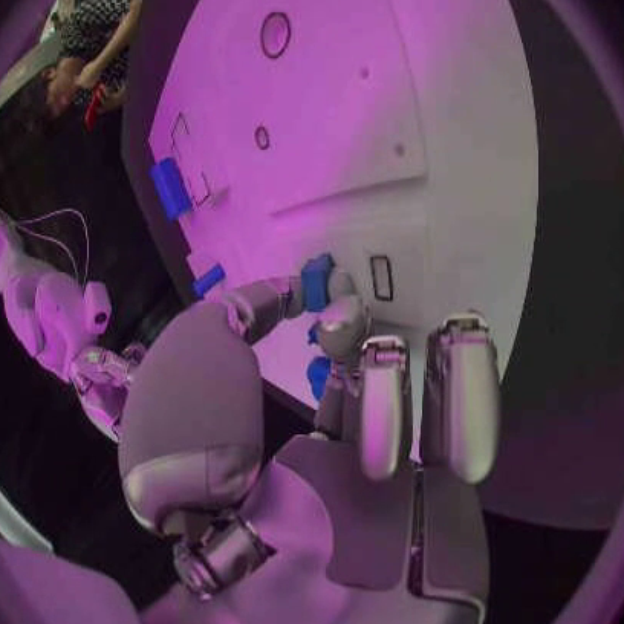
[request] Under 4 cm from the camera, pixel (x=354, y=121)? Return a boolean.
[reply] False
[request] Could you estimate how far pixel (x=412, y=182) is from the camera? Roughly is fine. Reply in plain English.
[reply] The depth at pixel (x=412, y=182) is 8 cm.
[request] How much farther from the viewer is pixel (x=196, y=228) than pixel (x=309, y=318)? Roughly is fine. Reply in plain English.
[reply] The depth of pixel (x=196, y=228) minus the depth of pixel (x=309, y=318) comes out to 6 cm.
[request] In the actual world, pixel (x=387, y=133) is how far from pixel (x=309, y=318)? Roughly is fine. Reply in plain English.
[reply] Pixel (x=309, y=318) lies at a distance from pixel (x=387, y=133) of about 14 cm.
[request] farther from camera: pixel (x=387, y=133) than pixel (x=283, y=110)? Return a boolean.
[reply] False
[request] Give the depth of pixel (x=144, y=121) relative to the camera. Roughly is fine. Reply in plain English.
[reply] The camera is separated from pixel (x=144, y=121) by 21 cm.
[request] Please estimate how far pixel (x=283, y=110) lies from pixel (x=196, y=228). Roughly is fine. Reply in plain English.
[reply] Measured in 3D, the distance from pixel (x=283, y=110) to pixel (x=196, y=228) is 20 cm.
